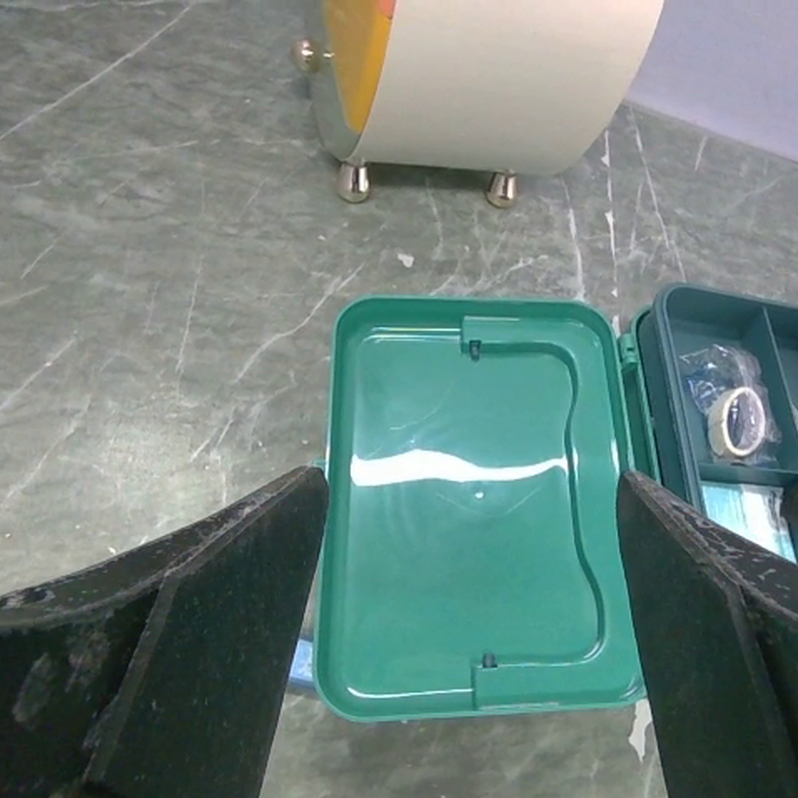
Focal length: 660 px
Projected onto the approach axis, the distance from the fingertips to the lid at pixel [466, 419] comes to fifteen centimetres.
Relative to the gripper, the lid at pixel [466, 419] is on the left.
